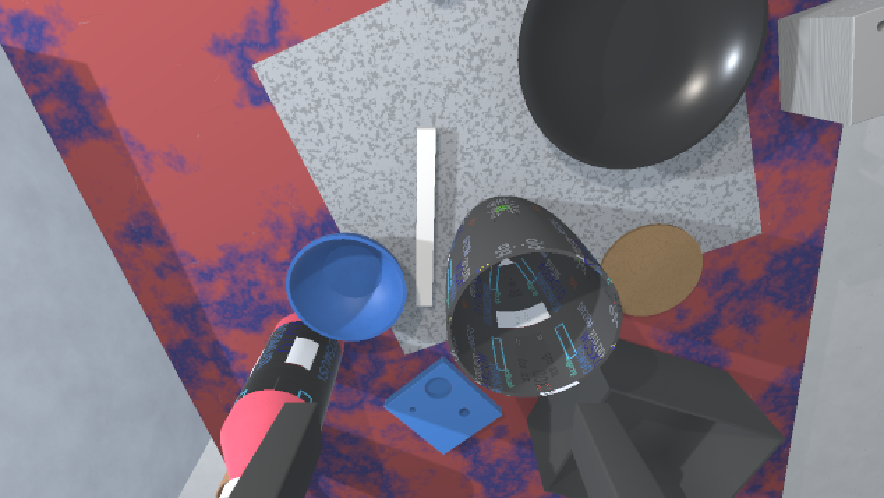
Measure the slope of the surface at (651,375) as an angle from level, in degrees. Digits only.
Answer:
90
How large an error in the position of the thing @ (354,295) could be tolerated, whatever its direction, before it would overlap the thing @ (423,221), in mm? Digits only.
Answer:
16
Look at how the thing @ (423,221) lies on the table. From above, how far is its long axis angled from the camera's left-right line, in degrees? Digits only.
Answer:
88
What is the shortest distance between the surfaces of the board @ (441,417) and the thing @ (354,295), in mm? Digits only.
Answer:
77
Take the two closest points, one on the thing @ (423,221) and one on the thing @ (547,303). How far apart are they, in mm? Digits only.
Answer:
21
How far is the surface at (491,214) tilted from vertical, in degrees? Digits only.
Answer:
5
